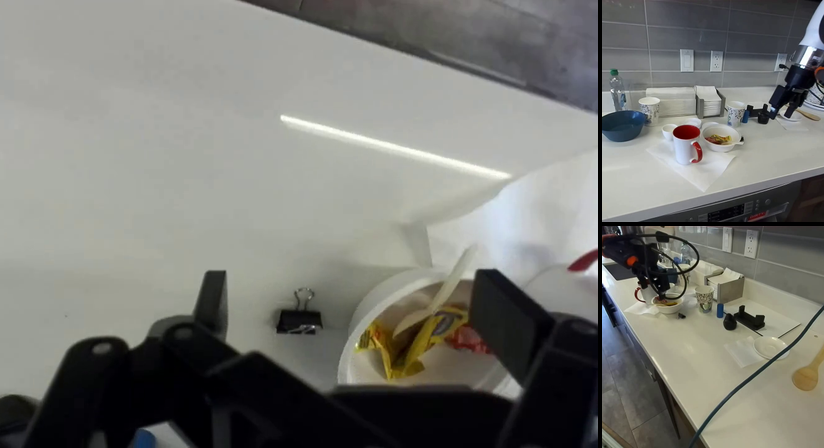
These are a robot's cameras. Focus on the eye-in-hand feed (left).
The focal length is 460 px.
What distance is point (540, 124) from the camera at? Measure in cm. 34.1 cm
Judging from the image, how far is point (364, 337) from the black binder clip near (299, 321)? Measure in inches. 2.1 in
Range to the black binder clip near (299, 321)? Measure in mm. 353 mm
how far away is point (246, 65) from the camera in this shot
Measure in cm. 27.4 cm
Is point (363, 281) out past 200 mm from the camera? Yep
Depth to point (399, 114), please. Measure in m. 0.312 m
